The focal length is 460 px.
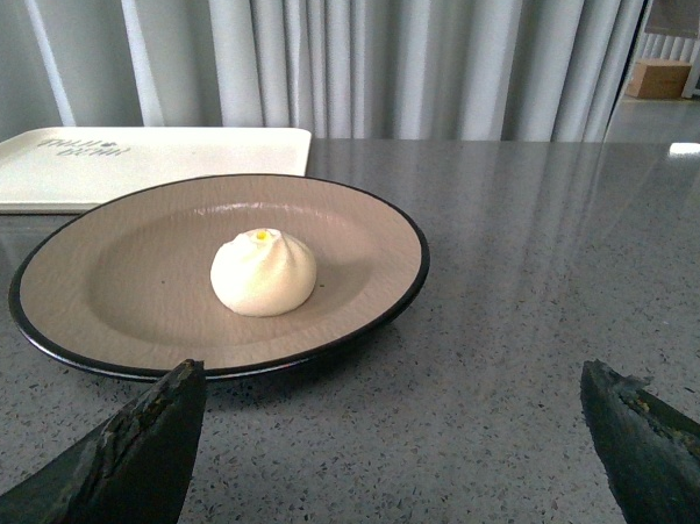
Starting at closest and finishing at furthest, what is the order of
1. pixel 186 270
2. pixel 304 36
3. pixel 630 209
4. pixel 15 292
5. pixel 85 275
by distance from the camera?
pixel 15 292 < pixel 85 275 < pixel 186 270 < pixel 630 209 < pixel 304 36

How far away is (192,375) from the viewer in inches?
3.58

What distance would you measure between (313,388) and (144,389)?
8.5 centimetres

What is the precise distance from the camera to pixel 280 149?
1.966 ft

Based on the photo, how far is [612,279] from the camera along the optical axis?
0.34 meters

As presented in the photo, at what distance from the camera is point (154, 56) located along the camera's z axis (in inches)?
23.96

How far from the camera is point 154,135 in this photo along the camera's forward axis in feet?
2.07

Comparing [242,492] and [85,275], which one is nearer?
[242,492]

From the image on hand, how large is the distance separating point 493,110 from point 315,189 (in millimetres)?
420

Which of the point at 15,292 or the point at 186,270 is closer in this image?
the point at 15,292

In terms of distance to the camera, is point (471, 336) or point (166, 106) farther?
point (166, 106)

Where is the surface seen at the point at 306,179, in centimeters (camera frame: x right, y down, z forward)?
(-3.3, -6.3, 35.6)

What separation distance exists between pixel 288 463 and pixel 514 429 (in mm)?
104

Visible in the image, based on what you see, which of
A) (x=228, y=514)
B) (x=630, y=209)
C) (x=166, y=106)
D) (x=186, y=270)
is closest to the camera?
(x=228, y=514)

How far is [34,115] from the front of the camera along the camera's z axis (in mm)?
695

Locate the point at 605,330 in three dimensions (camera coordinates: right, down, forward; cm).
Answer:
(15.6, 4.2, 28.1)

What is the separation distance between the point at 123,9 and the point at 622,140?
71.9cm

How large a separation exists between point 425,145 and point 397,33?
152 mm

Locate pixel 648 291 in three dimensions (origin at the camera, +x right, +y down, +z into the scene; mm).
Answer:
(209, 20, 323)

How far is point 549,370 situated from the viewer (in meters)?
0.25

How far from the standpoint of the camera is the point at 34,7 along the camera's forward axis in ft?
1.91

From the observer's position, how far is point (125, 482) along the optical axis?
0.07 m

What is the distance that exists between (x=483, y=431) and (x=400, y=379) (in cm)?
4.8
